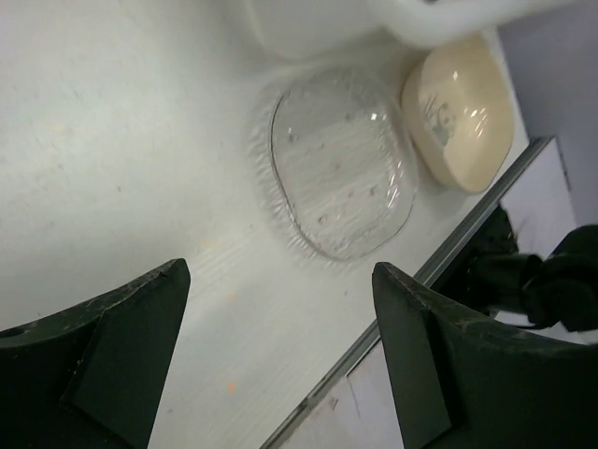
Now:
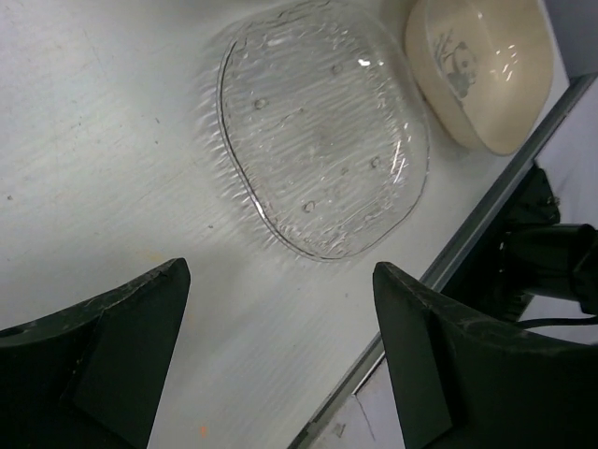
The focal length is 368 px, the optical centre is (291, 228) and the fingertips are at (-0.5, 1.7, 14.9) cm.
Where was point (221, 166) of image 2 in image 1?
[262, 181]
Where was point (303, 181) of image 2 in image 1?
[320, 199]
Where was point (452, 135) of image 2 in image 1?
[434, 174]
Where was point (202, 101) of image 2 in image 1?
[253, 132]
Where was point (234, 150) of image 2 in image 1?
[277, 170]
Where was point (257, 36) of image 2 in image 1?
[297, 89]
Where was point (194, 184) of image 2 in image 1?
[242, 193]
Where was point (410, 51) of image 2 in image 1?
[405, 108]
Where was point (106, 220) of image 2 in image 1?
[179, 214]
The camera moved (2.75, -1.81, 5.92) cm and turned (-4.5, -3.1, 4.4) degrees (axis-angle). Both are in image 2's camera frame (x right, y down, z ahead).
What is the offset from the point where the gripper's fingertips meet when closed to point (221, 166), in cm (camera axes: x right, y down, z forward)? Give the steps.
In image 1: (262, 181)
Lens distortion: small
Without the rotation = (262, 181) rotated by (4.5, 3.1, -4.4) degrees = (277, 153)
Shift in x = 277 - 221 = 56 px
Pixels from centre = 277 - 291 = -14 px
Depth = (focal length × move right - pixels from centre × move ahead) / shift = (368 × 2.75 - (-14) × 5.92) / 56 = (1012 - (-82.88)) / 56 = 1094.88 / 56 = 19.6 cm
Right of the camera = (x - centre x) × depth / focal length = (221 - 291) × 19.6 / 368 = -3.7 cm
Down from the camera = (y - centre y) × depth / focal length = (166 - 228) × 19.6 / 368 = -3.3 cm
Offset = (right, down, depth) - fingertips = (-3.7, -3.3, 19.6) - (-0.5, 1.7, 14.9) = (-3.2, -5.0, 4.7) cm
Is that point where the fingertips would close? no
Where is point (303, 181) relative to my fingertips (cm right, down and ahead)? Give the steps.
In image 1: (320, 199)
Lens distortion: small
Without the rotation = (320, 199) rotated by (4.5, 3.1, -4.4) degrees = (337, 166)
Shift in x = 337 - 303 = 34 px
Pixels from centre = 337 - 291 = 46 px
Depth = (focal length × move right - pixels from centre × move ahead) / shift = (368 × 2.75 - 46 × 5.92) / 34 = (1012 - 272.32) / 34 = 739.68 / 34 = 21.8 cm
Right of the camera = (x - centre x) × depth / focal length = (303 - 291) × 21.8 / 368 = 0.7 cm
Down from the camera = (y - centre y) × depth / focal length = (181 - 228) × 21.8 / 368 = -2.8 cm
Offset = (right, down, depth) - fingertips = (0.7, -2.8, 21.8) - (-0.5, 1.7, 14.9) = (1.2, -4.5, 6.9) cm
Is that point where the fingertips would close? no
